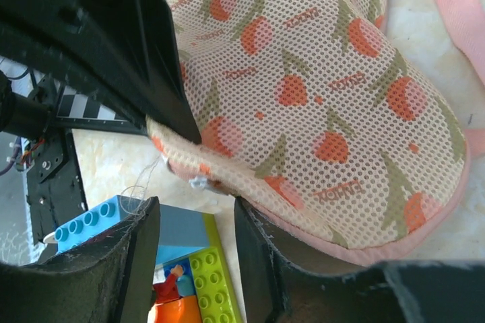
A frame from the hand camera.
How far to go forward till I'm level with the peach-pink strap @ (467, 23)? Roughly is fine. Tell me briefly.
Roughly 5 in.
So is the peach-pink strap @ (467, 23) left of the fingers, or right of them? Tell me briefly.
Right!
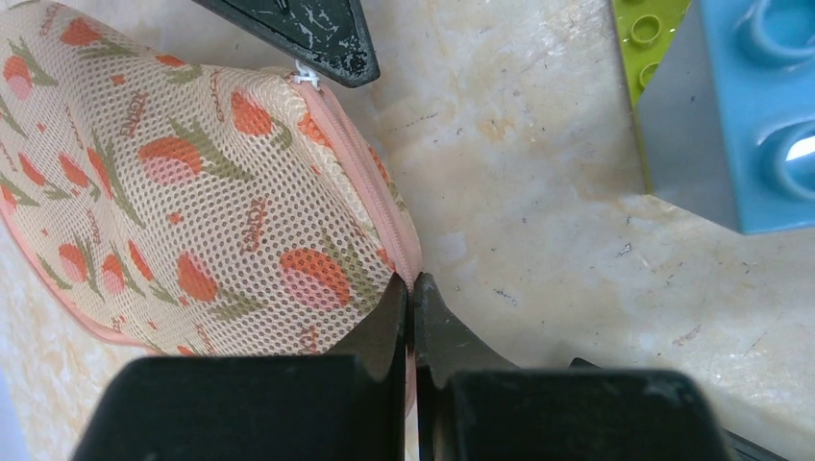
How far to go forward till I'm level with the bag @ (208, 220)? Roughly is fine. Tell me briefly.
Roughly 1 in.
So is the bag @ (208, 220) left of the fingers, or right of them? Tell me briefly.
Left!
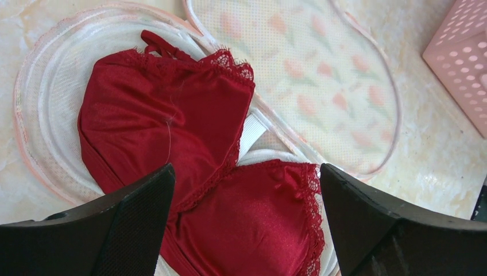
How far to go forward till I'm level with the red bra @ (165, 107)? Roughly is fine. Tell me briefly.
Roughly 3 in.
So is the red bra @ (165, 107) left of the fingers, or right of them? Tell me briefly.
Left!
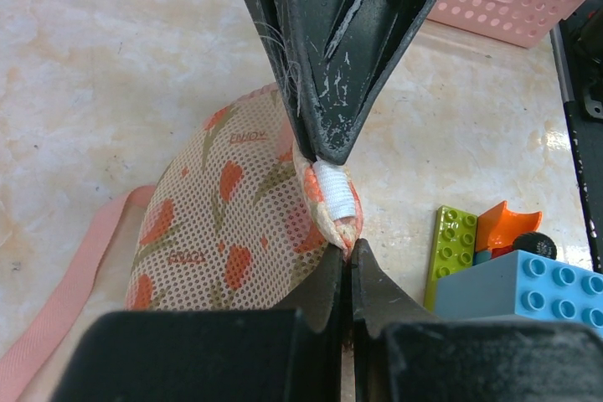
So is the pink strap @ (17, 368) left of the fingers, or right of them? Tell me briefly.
Left!
